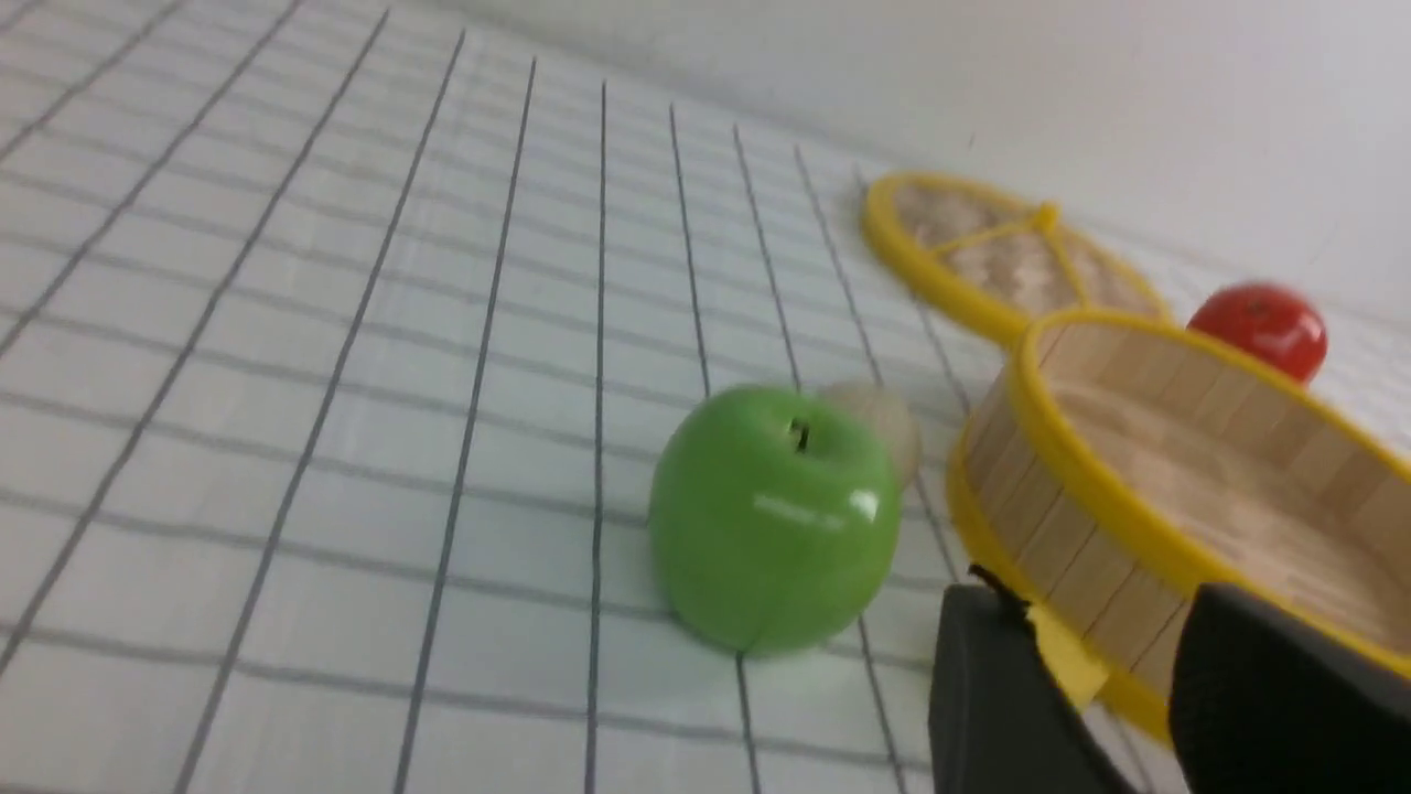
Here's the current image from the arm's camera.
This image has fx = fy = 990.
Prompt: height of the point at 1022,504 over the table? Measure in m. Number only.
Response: 0.035

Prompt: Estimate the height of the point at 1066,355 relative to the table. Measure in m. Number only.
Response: 0.047

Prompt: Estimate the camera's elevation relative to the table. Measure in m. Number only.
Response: 0.227

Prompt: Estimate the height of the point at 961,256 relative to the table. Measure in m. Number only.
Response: 0.022

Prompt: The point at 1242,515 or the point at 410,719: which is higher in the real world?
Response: point at 1242,515

